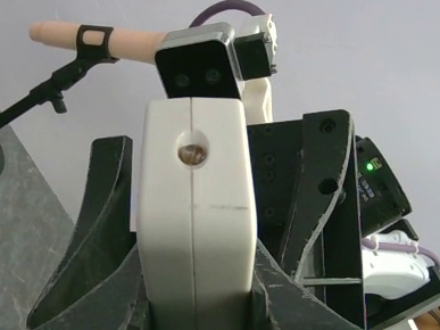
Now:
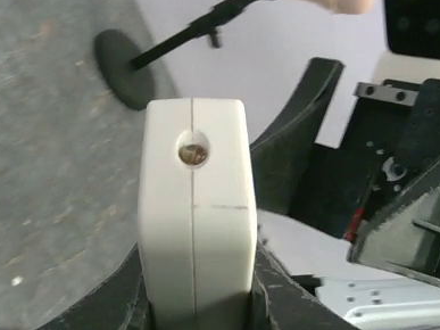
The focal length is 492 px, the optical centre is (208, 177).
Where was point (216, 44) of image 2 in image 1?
[61, 110]
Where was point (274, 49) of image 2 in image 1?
[122, 104]
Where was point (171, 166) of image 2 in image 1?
moved
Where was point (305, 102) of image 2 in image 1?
hidden
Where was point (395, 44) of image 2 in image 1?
hidden
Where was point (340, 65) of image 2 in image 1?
hidden
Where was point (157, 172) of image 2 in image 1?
moved
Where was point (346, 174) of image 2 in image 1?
hidden
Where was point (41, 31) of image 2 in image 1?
out of view
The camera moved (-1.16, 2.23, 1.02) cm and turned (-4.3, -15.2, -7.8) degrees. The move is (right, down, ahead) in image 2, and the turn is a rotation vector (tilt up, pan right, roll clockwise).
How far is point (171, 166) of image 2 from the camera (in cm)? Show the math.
In image 1: it moved, so can't triangulate
Estimated depth ≈ 8.6 cm
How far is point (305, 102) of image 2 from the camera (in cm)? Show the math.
In image 1: hidden, so can't triangulate
Estimated depth ≈ 29.0 cm
